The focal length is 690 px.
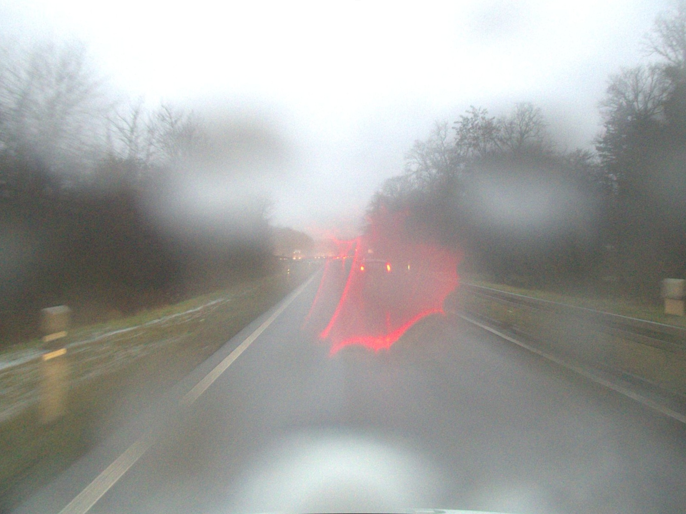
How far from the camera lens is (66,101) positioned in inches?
833

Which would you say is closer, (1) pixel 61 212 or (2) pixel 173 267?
(1) pixel 61 212

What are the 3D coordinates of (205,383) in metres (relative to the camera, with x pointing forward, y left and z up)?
(8.46, 1.68, -1.47)

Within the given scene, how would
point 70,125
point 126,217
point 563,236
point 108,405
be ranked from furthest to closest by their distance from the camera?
point 563,236 > point 126,217 > point 70,125 > point 108,405

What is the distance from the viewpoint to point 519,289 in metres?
24.6

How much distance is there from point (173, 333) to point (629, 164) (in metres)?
24.8

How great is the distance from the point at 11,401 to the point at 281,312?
39.3 ft

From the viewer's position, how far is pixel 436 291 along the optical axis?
95.5ft

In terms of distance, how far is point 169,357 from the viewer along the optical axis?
10405 millimetres

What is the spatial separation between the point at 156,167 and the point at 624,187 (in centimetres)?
3226

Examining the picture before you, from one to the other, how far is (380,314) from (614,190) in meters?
26.3

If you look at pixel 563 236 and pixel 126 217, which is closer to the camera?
pixel 126 217

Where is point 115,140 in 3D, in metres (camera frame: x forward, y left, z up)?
(28.75, 9.38, 4.60)

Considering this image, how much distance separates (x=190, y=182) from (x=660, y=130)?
77.1 feet

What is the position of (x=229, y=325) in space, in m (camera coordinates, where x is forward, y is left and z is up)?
(15.71, 2.57, -1.49)

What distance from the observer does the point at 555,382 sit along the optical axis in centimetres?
872

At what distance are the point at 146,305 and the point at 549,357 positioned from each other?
630 inches

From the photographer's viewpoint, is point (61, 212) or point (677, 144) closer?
point (61, 212)

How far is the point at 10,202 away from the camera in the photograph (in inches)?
818

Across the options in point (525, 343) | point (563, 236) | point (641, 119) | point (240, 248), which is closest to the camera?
point (525, 343)

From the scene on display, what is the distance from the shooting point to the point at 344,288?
29274mm

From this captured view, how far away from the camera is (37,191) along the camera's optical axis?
21.5 metres

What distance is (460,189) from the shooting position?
2615 inches
